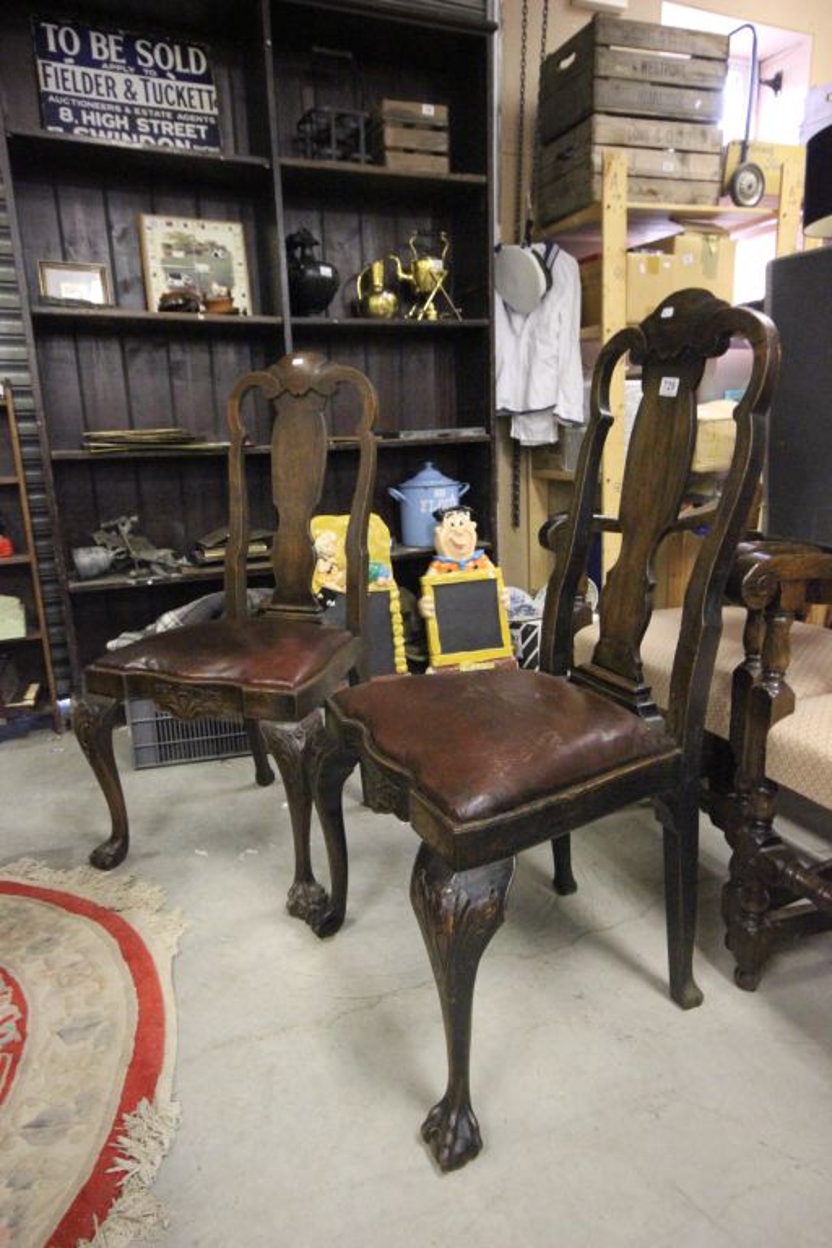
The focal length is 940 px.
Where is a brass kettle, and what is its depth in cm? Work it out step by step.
Pixel: (426, 278)
Endpoints: (420, 234), (433, 319)
Span in the image = sqrt((433 - 420)^2 + (319 - 234)^2) = 86 px
Real span ≈ 23.0 cm
Depth = focal length * real span / span in the image = 940 * 23.0 / 86 = 251.4 cm
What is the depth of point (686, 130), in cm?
247.7
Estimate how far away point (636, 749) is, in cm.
125.9
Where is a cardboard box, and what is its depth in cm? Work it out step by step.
Pixel: (665, 273)
Endpoints: (580, 299), (735, 251)
Span in the image = sqrt((735 - 580)^2 + (299 - 251)^2) = 162 px
Real span ≈ 43.4 cm
Depth = focal length * real span / span in the image = 940 * 43.4 / 162 = 251.8 cm
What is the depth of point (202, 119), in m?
2.365
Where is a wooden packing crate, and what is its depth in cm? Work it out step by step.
Pixel: (631, 75)
Endpoints: (540, 85), (725, 64)
Span in the image = sqrt((725 - 540)^2 + (85 - 64)^2) = 186 px
Real span ≈ 47.7 cm
Depth = focal length * real span / span in the image = 940 * 47.7 / 186 = 241.1 cm
